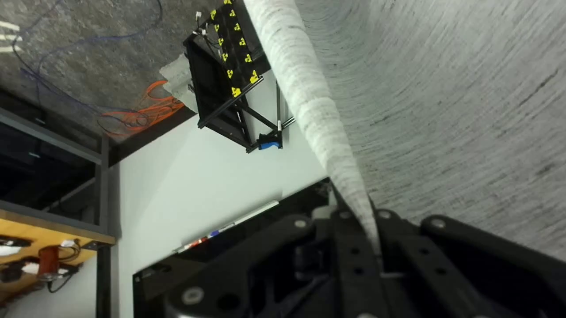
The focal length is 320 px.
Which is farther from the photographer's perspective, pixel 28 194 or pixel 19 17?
pixel 28 194

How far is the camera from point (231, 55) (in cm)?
158.5

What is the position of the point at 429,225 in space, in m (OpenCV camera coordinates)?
(0.053, 0.024, 0.119)

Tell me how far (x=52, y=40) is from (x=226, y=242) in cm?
142.6

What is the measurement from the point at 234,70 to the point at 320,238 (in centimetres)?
150.7

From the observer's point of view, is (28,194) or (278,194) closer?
(278,194)

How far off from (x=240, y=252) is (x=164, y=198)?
2.13 meters

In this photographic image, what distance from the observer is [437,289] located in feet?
0.26

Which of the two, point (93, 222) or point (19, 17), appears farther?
point (93, 222)

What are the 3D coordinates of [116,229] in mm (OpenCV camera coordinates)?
(-1137, 478, 2211)

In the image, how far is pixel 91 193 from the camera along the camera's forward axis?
240.2cm

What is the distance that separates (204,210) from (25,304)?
5.382ft

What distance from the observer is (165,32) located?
1.87 meters

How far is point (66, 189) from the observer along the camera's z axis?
2.50m

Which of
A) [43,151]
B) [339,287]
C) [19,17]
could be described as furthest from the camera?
[43,151]

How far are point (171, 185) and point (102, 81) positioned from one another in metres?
0.78

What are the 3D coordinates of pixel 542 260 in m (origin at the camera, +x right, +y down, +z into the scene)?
(0.078, 0.031, 0.098)

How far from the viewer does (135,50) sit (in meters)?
1.91

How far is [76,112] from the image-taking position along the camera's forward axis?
7.199 feet

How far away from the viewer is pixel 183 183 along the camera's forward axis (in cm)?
205.0

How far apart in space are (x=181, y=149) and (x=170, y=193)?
305 mm

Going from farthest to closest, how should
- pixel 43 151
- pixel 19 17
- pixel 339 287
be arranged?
pixel 43 151, pixel 19 17, pixel 339 287

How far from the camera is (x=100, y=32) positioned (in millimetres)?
1764
